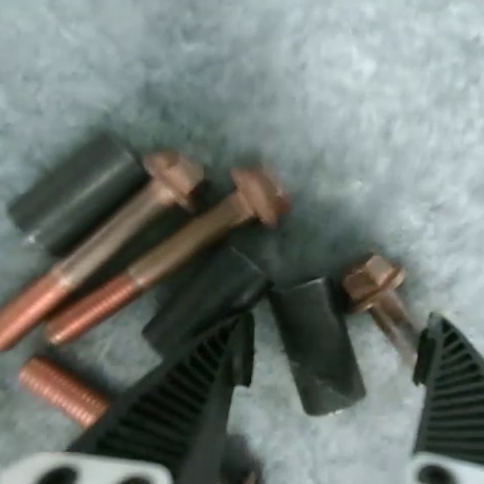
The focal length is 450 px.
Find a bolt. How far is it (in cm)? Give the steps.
Pixel: (175, 175)
Endpoints: (11, 346), (189, 161)
Apparent span = sqrt((189 - 11)^2 + (346 - 161)^2) = 257 px
True span ≈ 6.5 cm
Distance from the camera = focal length * true span / apparent span = 450 * 6.5 / 257 = 11.4 cm
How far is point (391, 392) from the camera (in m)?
0.121
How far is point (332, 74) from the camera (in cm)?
12.1
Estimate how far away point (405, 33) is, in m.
0.122
